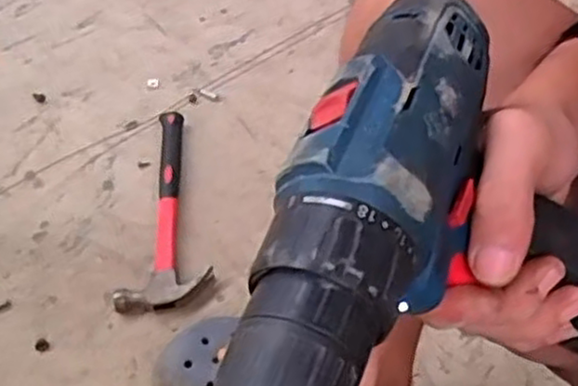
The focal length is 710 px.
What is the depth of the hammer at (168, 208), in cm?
82.5
